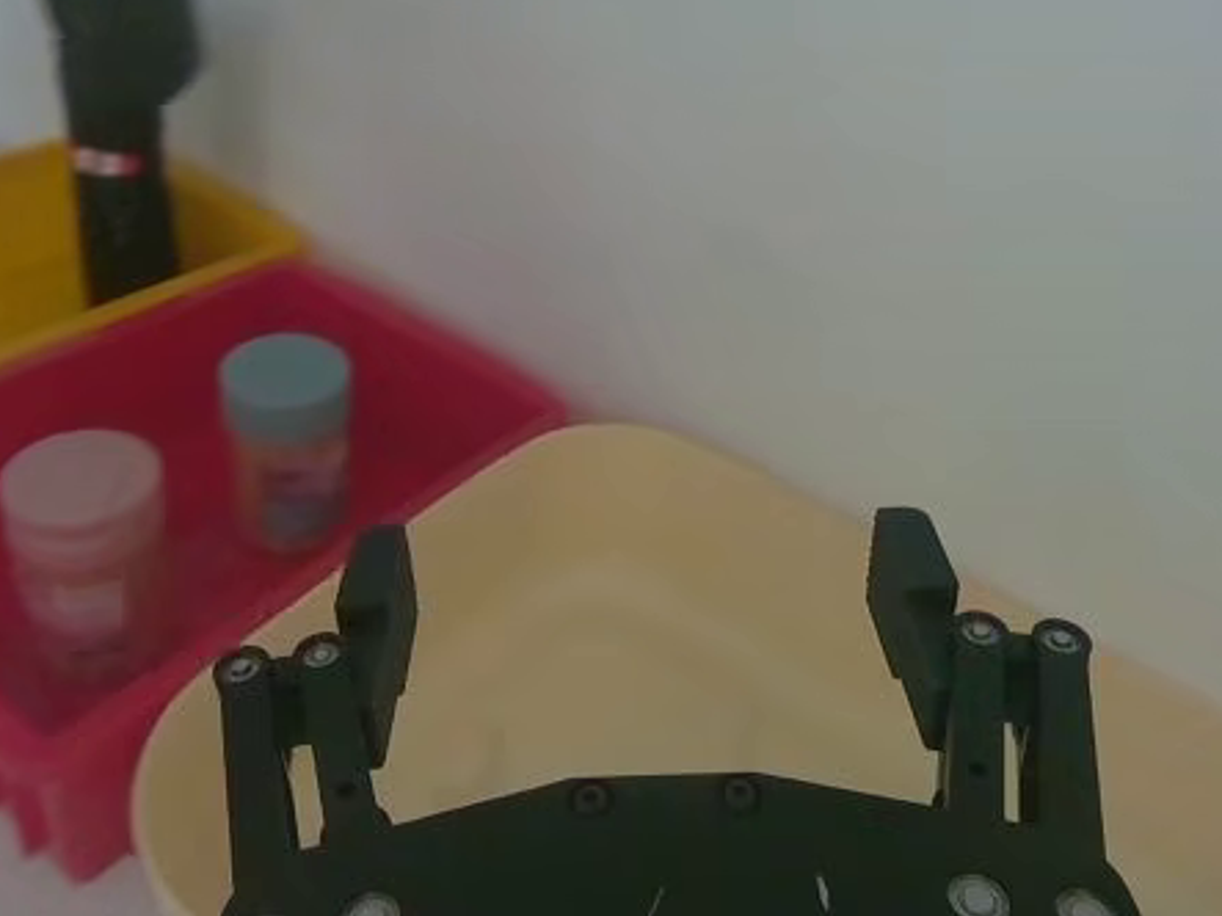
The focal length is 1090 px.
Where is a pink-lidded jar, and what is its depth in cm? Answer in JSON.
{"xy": [81, 498], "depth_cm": 34.8}
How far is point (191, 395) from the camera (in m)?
0.492
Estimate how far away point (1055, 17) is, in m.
0.308
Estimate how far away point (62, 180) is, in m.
0.590
